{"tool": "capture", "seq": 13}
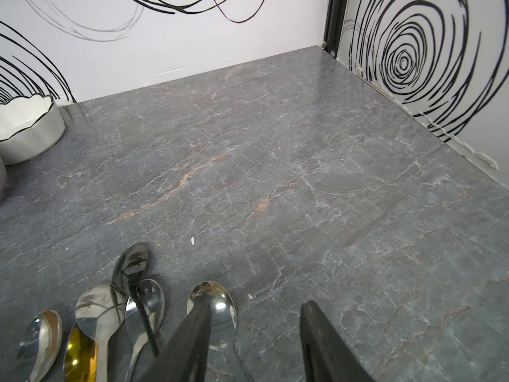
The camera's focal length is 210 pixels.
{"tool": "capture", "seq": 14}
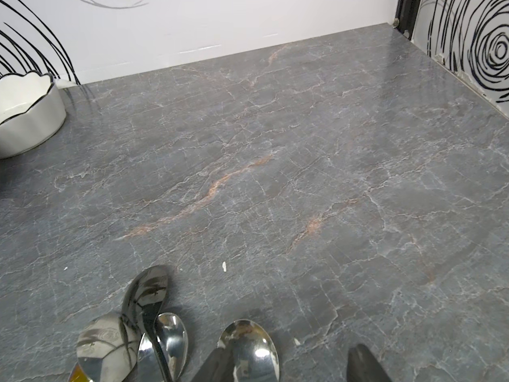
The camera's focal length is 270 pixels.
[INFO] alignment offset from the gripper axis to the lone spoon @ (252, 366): 26mm to the left, 81mm down
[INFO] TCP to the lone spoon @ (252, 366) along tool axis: 53mm
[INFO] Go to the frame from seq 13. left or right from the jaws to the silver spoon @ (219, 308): left
